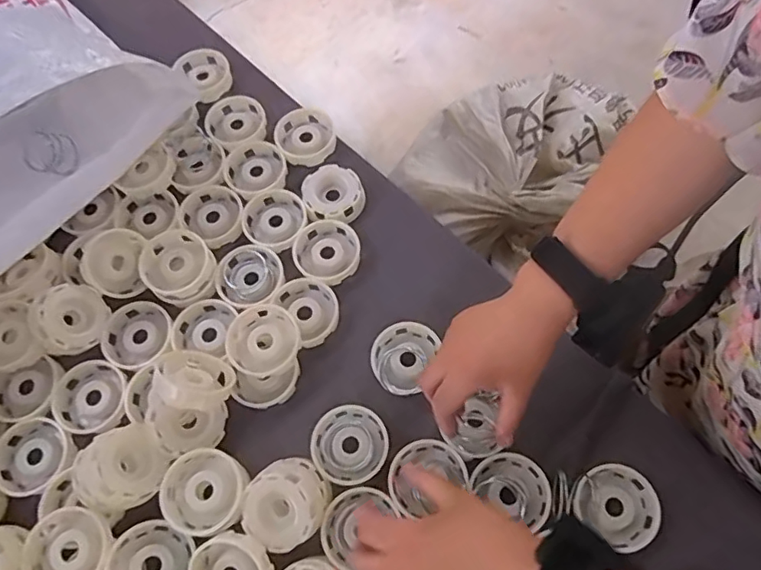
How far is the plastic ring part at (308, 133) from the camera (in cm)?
60.6
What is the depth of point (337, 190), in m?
0.565
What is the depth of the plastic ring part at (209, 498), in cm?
44.7
